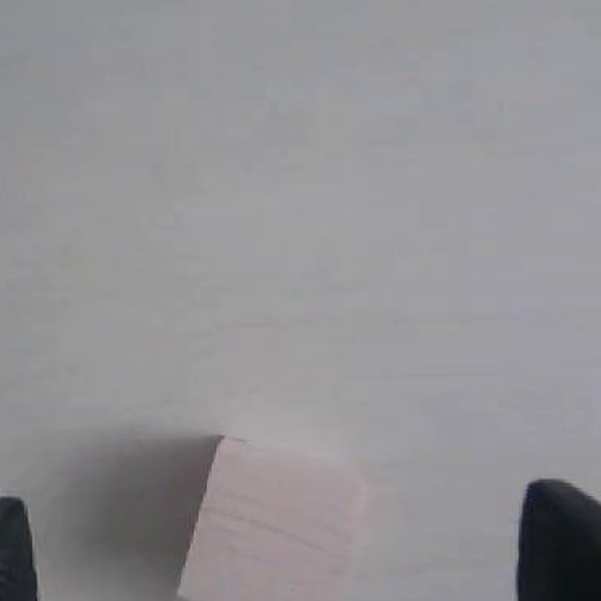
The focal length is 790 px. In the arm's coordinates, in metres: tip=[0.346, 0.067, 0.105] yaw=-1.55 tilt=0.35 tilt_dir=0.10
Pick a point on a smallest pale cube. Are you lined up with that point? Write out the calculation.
Smallest pale cube: at (281, 516)
Spot straight below the gripper: (272, 456)
Gap right in the picture ≈ 0.003 m
Gap up in the picture ≈ -0.014 m
Picture right, in the arm's axes = (cos(yaw), sin(yaw)) = (cos(-1.55), sin(-1.55)) = (0.021, -1.000)
Picture up, in the arm's axes = (-sin(yaw), cos(yaw)) = (1.000, 0.021)
Move = gap right * picture right + gap up * picture up = 0.003 * (0.021, -1.000) + (-0.014) * (1.000, 0.021) = (-0.014, -0.003) m
Goal = tip + move = (0.346, 0.067) + (-0.014, -0.003) = (0.332, 0.064) m
Length of the move = sqrt((-0.014)^2 + (-0.003)^2) = 0.014 m
Lined up (within 0.02 m)? 0.014 < 0.02, so yes
